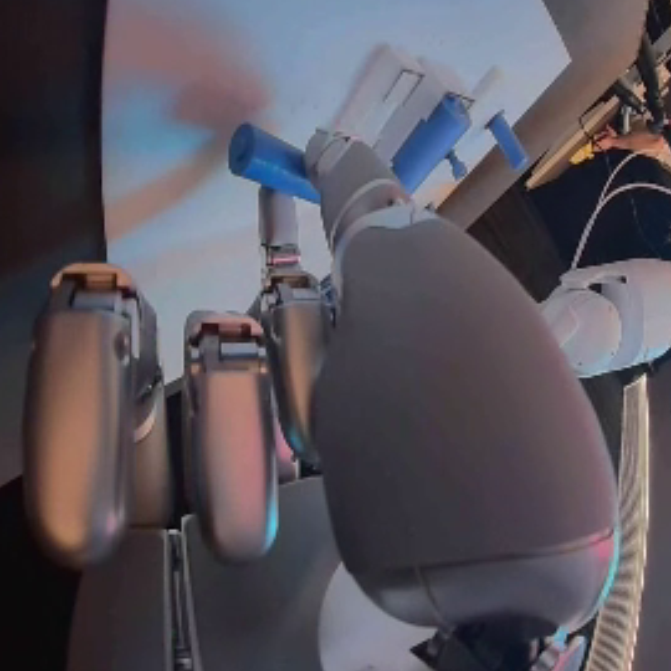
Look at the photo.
Which is the closer of the two, point (85,170) or point (232,195)?

I'd say point (85,170).

Which is the far one, point (98,33) or point (219,60)?

It would be point (219,60).

For point (361,113) and point (65,205), which is farther from the camera?

It's point (361,113).

distance camera point (277,88)

That's 11 centimetres.

